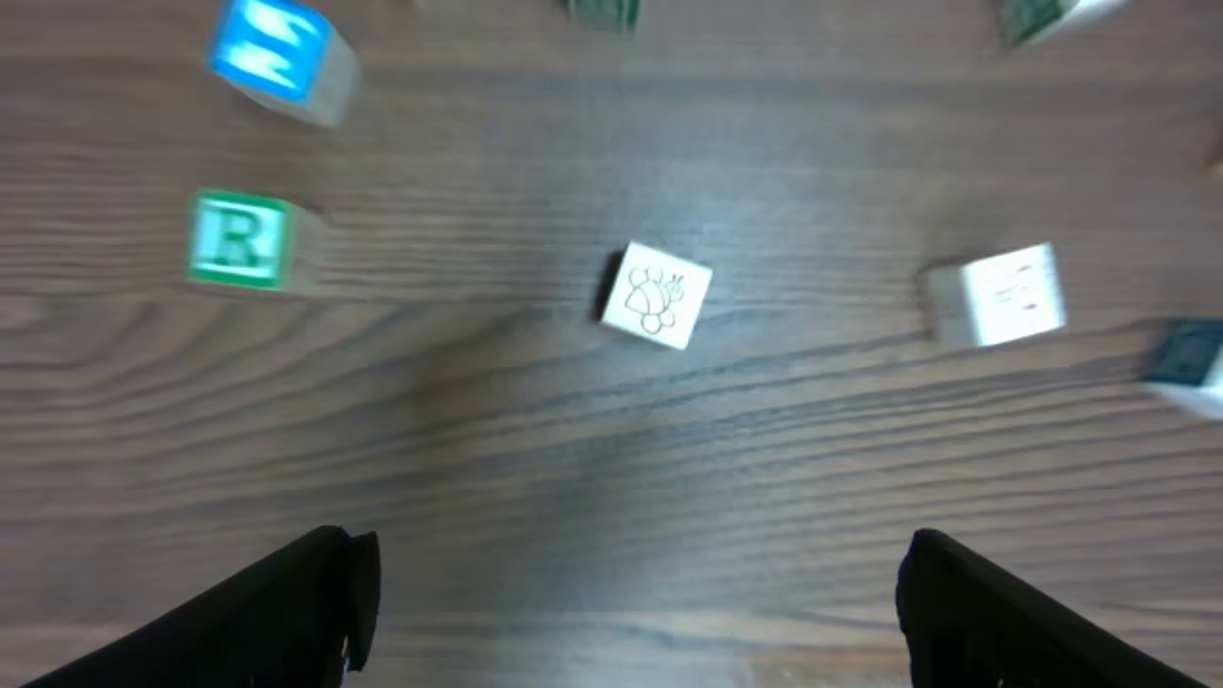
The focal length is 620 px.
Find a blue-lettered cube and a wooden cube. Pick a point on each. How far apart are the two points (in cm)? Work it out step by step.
Blue-lettered cube: at (281, 54), depth ≈ 20.1 cm
Wooden cube: at (996, 295), depth ≈ 21.9 cm
Gap in the image plane ≈ 25.6 cm
Depth gap = 21.9 − 20.1 = 1.8 cm
Straight-line distance = √(gap in the image plane² + depth gap²) = √(25.6² + 1.8²) = 25.7 cm
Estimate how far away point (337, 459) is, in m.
0.236
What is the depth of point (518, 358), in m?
0.239
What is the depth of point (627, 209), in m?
0.240
